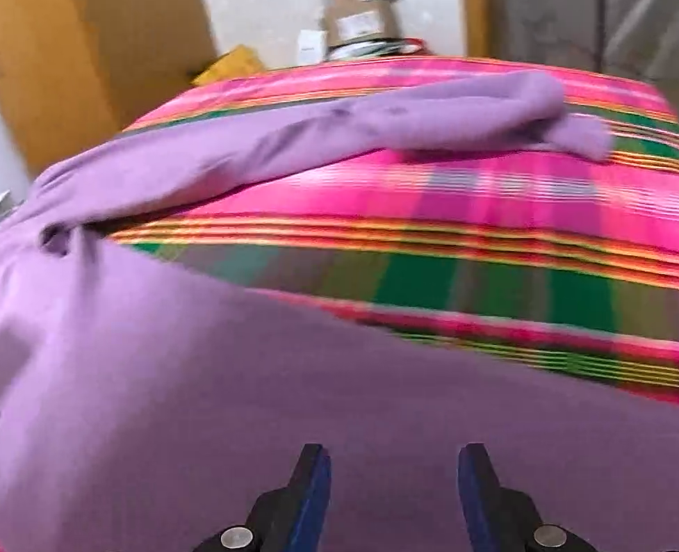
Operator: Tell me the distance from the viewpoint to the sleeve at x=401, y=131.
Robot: That's 0.275 metres.
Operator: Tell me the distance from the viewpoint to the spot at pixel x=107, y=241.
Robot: That's 0.299 metres.
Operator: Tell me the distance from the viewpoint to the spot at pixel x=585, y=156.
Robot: That's 0.263 metres.
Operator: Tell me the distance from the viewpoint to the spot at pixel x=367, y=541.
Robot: That's 0.117 metres.
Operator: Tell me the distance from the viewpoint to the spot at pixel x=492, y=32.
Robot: That's 1.249 metres.
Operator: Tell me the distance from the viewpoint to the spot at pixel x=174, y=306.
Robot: That's 0.219 metres.
